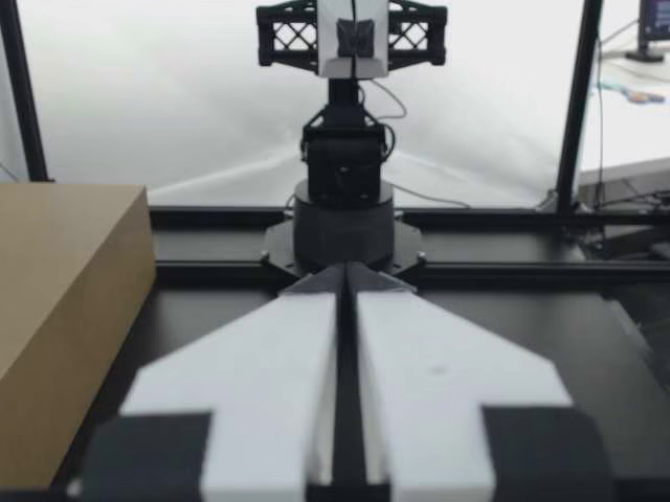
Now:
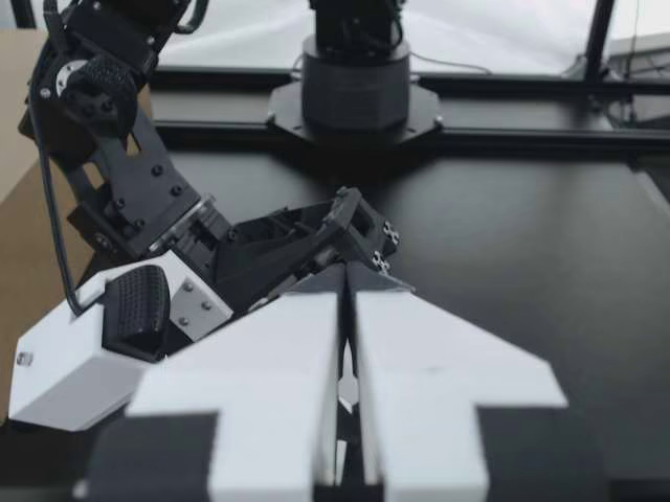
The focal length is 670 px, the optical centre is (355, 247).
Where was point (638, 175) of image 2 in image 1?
[609, 302]
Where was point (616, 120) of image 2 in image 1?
[588, 252]
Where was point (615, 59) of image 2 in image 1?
[584, 191]
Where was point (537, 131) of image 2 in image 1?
[515, 264]
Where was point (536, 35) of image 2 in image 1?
[510, 170]
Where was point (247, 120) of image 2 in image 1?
[243, 259]
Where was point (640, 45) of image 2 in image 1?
[606, 176]
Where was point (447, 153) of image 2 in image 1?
[431, 286]
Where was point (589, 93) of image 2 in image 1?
[562, 225]
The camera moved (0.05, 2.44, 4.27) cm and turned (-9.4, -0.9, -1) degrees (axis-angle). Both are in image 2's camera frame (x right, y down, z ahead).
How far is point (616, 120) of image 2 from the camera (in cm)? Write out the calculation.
In image 1: (588, 252)
Lens distortion: small
Without the rotation = (588, 252) rotated by (9.4, 0.9, 1) degrees = (604, 145)
Disparity in y = 145 − 120 = 25 px
Pixels from centre = 145 − 247 = -102 px
Depth = (focal length × move down − pixels from centre × move ahead) ÷ disparity = (670 × 2.44 − (-102) × 4.27) ÷ 25 = (1634.8 − (-435.54)) ÷ 25 = 2070.34 ÷ 25 = 82.8 cm
